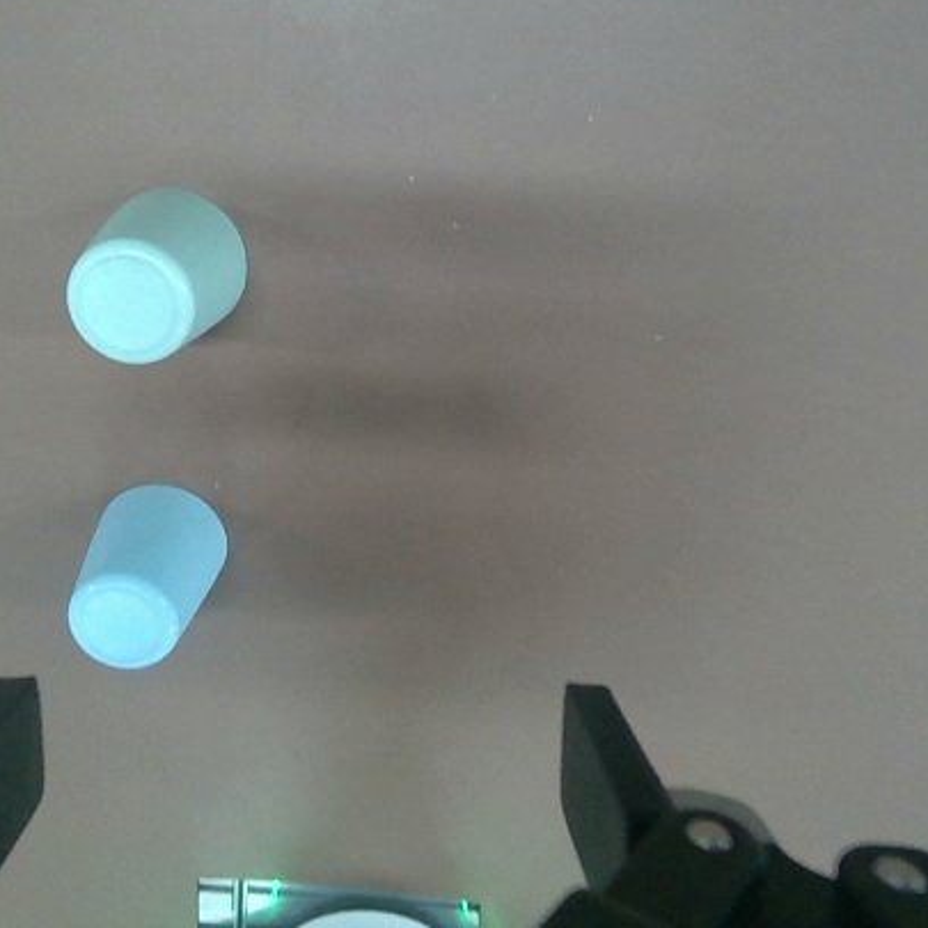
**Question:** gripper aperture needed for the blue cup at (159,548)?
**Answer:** Approx. 0.063 m

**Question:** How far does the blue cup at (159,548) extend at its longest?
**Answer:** Approx. 0.101 m

